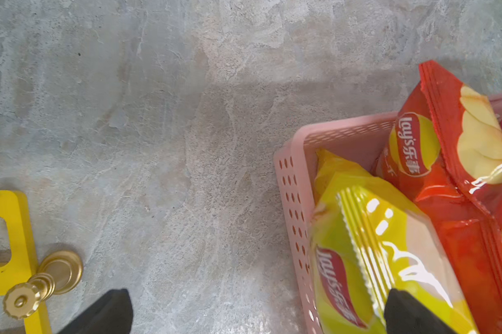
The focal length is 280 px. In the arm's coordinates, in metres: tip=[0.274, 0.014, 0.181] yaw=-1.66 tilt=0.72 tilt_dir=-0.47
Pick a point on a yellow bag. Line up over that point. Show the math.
Yellow bag: at (378, 252)
Spot straight below the gripper: (201, 237)
Offset right in the picture ≈ 0.062 m
Offset up in the picture ≈ 0.009 m, after correcting for the viewing angle (in raw pixels, the point is below the landing spot)
Picture right, in the arm's axes = (cos(yaw), sin(yaw)) = (cos(-1.66), sin(-1.66)) = (-0.089, -0.996)
Picture up, in the arm's axes = (-sin(yaw), cos(yaw)) = (0.996, -0.089)
Move = offset right × picture right + offset up × picture up = 0.062 × (-0.089, -0.996) + 0.009 × (0.996, -0.089) = (0.003, -0.063) m
Goal = tip + move = (0.274, 0.014) + (0.003, -0.063) = (0.277, -0.049) m
Distance to move = √(0.003² + (-0.063)²) = 0.063 m
Lined up already (within 0.02 m)? 0.063 ≥ 0.02, so no
